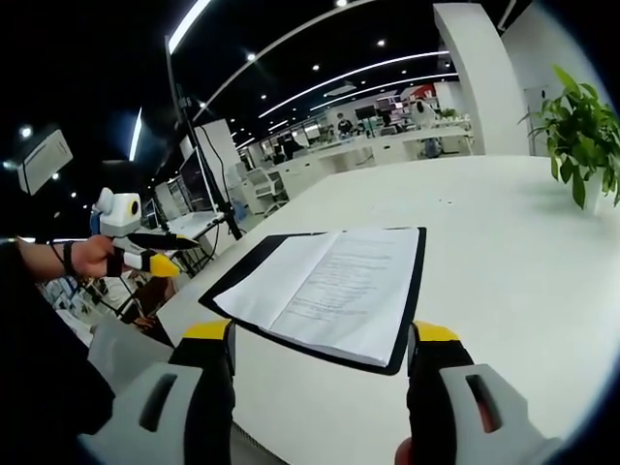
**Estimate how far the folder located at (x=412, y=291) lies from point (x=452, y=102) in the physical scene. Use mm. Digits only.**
7612

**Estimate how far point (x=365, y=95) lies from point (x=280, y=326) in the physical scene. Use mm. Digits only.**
6802

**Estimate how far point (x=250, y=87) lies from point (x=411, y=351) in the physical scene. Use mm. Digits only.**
5208

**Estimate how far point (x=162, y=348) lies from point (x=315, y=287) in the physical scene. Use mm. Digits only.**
356

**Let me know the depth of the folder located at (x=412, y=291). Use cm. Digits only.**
27.2

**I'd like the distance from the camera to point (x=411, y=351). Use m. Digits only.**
0.071

